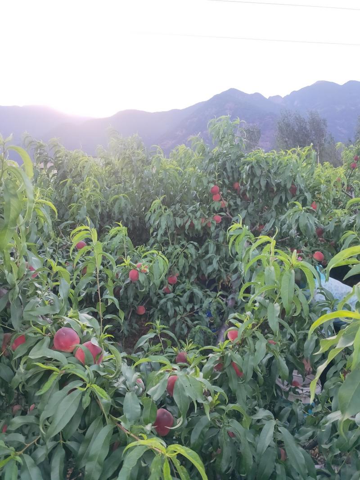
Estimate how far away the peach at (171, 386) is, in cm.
94.7
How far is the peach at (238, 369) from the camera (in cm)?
106.8
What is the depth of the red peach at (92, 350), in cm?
86.8
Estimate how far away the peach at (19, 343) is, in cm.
86.1
